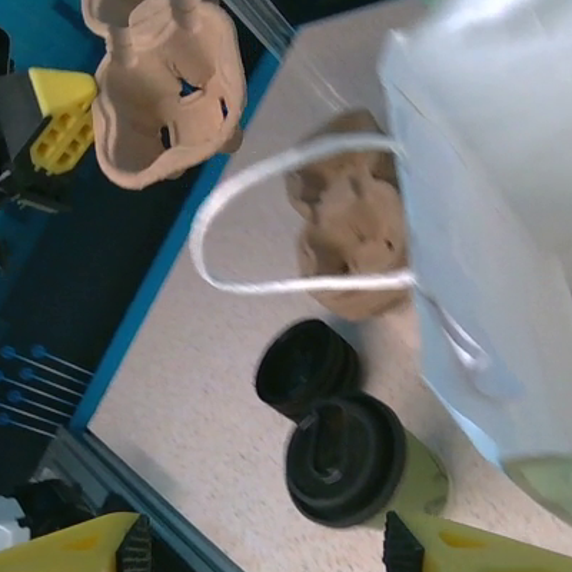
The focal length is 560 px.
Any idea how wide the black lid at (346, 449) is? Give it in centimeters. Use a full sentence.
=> Side to side, the width of the black lid at (346, 449) is about 7.9 cm.
